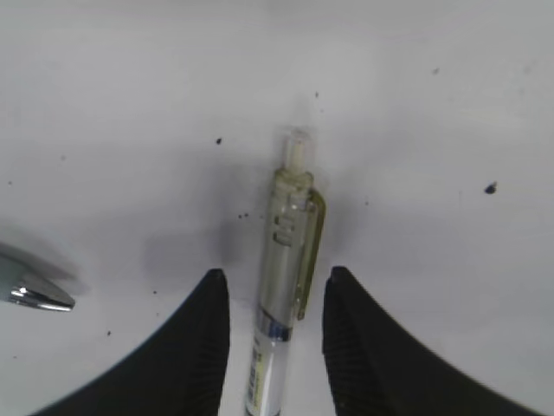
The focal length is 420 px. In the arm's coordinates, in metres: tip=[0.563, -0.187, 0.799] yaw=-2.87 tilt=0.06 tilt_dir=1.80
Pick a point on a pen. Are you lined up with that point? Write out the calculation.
Pen: pixel (287, 235)
Where the gripper would land: (274, 276)
Error right in the image ≈ 0.004 m
Error up in the image ≈ 0.013 m
Image right, in the arm's axes = (cos(yaw), sin(yaw)) = (cos(-2.87), sin(-2.87)) = (-0.963, -0.268)
Image up, in the arm's axes = (-sin(yaw), cos(yaw)) = (0.268, -0.963)
Move = error right × image right + error up × image up = 0.004 × (-0.963, -0.268) + 0.013 × (0.268, -0.963) = (0.000, -0.014) m
Target = tip + move = (0.563, -0.187) + (0.000, -0.014) = (0.563, -0.201) m
Distance to move = √(0.000² + (-0.014)²) = 0.014 m
Lined up (within 0.02 m)? 0.014 < 0.02, so yes
